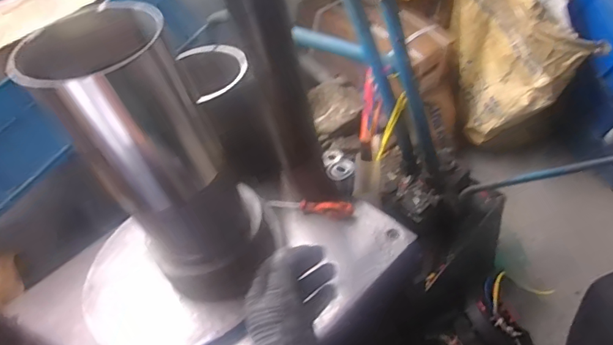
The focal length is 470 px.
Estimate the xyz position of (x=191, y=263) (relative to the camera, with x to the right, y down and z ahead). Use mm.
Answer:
(-128, 105, 570)

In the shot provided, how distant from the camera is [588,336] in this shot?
1.715ft

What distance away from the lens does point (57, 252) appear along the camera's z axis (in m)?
1.09

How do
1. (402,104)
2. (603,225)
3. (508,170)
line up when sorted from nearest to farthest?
(402,104)
(603,225)
(508,170)

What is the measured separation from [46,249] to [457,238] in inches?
33.43

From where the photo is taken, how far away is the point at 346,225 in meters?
0.69

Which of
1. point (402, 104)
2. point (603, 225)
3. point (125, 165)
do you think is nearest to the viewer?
point (125, 165)

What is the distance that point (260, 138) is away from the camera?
0.77 m

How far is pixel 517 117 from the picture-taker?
1.11 m

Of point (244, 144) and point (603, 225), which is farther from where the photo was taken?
point (603, 225)

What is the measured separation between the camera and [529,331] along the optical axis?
38.98 inches

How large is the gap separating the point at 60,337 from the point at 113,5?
1.428 ft

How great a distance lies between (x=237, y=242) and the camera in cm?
59.4

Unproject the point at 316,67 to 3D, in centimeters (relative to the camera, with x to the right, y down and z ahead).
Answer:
(3.4, -27.5, 124.6)

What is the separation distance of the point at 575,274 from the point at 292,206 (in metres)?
0.70

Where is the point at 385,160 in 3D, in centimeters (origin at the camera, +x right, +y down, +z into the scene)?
(15.6, -2.3, 88.9)

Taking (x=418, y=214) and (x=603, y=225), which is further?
(x=603, y=225)

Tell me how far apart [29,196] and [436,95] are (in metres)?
0.96

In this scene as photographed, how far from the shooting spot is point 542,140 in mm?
1153

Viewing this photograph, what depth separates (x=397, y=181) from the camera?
2.802 feet

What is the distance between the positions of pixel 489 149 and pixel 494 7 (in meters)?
0.40

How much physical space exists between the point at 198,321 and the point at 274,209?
18.7 centimetres
